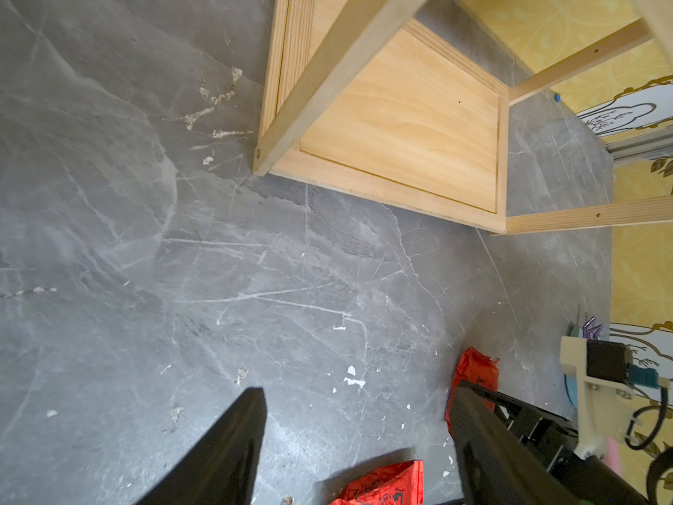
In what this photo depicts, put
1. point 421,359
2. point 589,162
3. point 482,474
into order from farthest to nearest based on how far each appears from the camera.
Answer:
point 589,162 > point 421,359 > point 482,474

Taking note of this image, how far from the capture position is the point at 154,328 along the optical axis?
0.192 meters

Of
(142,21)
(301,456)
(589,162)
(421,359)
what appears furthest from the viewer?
(589,162)

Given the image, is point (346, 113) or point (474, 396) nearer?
point (474, 396)

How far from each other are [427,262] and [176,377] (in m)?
0.245

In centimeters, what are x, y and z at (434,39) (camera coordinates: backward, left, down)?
(-28.9, -10.5, -21.3)

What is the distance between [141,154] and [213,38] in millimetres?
98

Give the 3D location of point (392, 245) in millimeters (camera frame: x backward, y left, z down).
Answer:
(-285, -58, -7)

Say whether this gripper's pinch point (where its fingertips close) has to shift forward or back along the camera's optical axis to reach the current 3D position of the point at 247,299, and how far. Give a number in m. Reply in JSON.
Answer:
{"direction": "forward", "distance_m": 0.123}

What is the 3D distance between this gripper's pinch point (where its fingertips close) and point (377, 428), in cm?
20.8

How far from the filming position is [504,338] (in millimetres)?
370

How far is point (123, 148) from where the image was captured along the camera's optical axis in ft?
0.611

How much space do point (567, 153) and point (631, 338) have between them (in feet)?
1.282

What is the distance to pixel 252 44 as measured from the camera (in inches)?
8.83

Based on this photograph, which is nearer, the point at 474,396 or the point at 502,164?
the point at 474,396

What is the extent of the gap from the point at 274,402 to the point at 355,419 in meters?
0.080

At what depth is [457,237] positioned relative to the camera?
0.331m

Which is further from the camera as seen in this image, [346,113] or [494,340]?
[494,340]

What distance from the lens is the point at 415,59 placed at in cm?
27.7

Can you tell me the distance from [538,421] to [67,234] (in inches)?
13.96

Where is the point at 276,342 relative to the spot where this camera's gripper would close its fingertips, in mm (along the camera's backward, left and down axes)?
(-132, 53, 18)

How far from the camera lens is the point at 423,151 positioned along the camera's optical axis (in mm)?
281

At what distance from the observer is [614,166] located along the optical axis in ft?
1.916

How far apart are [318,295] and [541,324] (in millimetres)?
375

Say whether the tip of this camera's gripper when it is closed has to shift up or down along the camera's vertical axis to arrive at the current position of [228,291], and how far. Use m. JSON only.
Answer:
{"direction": "up", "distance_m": 0.022}

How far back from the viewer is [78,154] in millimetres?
177

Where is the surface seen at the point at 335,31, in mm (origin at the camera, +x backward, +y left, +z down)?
(-97, 0, -72)
